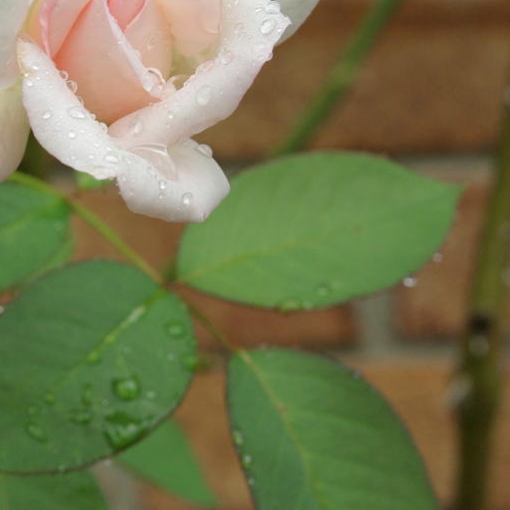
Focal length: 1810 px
### Find the distance between the green stem seen at (93, 224) and the camera.
31.5 cm

### dist the rose flower head seen at (103, 20) to the green stem seen at (93, 224)?
7.1 cm

### Looking at the picture, what's the actual width of the green stem seen at (93, 224)?
0.2 cm

### Tell me the distance from the camera to the rose flower head.
24.9 cm

